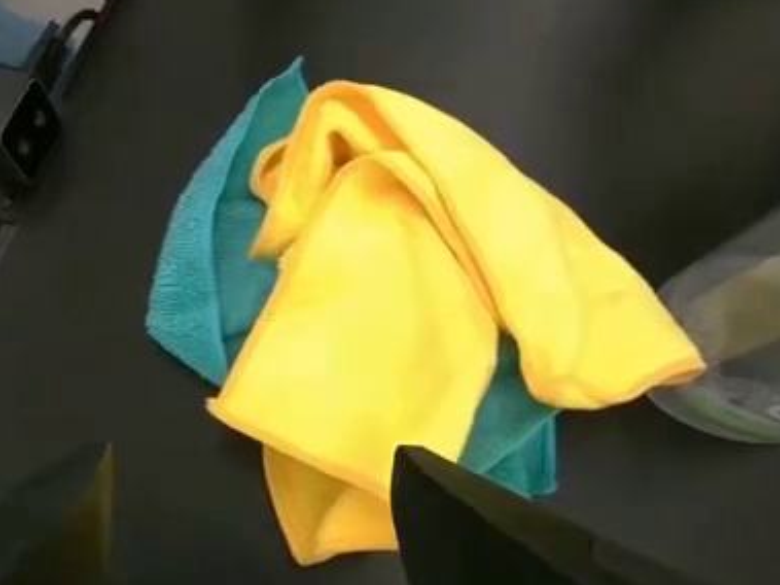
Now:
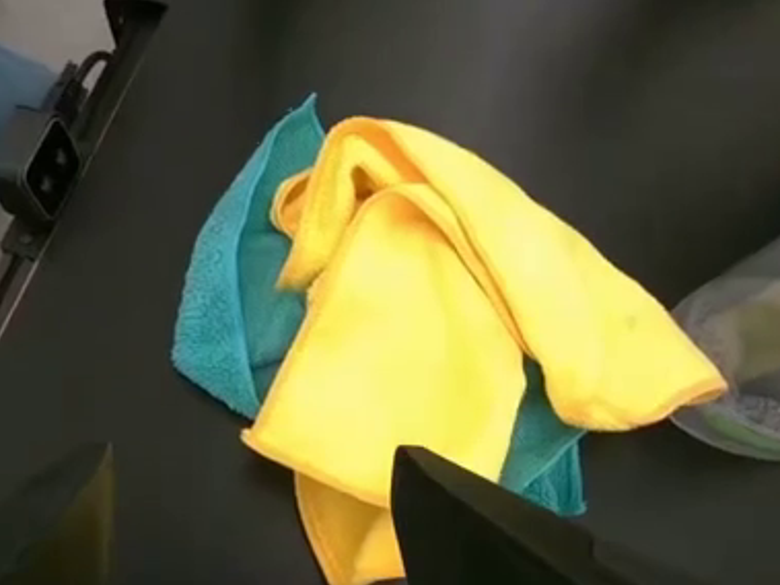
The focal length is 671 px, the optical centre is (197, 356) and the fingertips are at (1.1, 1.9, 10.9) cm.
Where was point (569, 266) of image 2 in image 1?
[551, 240]
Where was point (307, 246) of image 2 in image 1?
[281, 213]
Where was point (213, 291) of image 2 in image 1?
[186, 258]
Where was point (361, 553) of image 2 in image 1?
[324, 525]
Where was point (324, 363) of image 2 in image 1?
[292, 334]
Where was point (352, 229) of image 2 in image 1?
[327, 197]
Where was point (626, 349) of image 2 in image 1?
[606, 326]
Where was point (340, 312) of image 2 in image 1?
[311, 281]
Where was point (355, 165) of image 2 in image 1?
[332, 131]
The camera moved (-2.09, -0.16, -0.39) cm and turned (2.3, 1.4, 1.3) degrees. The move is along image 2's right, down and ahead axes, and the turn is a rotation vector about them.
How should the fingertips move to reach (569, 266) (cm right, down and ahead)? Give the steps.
Same point in image 1: (551, 240)
Lens distortion: small
Corrected for the turn = (551, 240) rotated by (-2.3, -1.4, -1.3) degrees = (526, 261)
Disparity in x = 526 - 569 = -43 px
Pixels from centre = 526 - 197 = 329 px
Depth = (focal length × move right - pixels from centre × move ahead) / disparity = (671 × (-2.09) - 329 × (-0.39)) / (-43) = (-1402.39 - (-128.31)) / (-43) = -1274.08 / (-43) = 29.6 cm
Right of the camera ≈ 16.6 cm
Down from the camera ≈ -4.0 cm
Offset = (right, down, depth) - fingertips = (16.6, -4.0, 29.6) - (1.1, 1.9, 10.9) = (15.5, -5.9, 18.7) cm
Between the fingers? no
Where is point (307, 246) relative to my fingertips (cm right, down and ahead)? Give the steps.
Same point in image 1: (281, 213)
Lens distortion: small
Corrected for the turn = (281, 213) rotated by (-2.3, -1.4, -1.3) degrees = (261, 240)
Disparity in x = 261 - 307 = -46 px
Pixels from centre = 261 - 197 = 64 px
Depth = (focal length × move right - pixels from centre × move ahead) / disparity = (671 × (-2.09) - 64 × (-0.39)) / (-46) = (-1402.39 - (-24.96)) / (-46) = -1377.43 / (-46) = 29.9 cm
Right of the camera = (x - centre x) × depth / focal length = (307 - 197) × 29.9 / 671 = 4.9 cm
Down from the camera = (y - centre y) × depth / focal length = (246 - 356) × 29.9 / 671 = -4.9 cm
Offset = (right, down, depth) - fingertips = (4.9, -4.9, 29.9) - (1.1, 1.9, 10.9) = (3.8, -6.8, 19.0) cm
Between the fingers? no
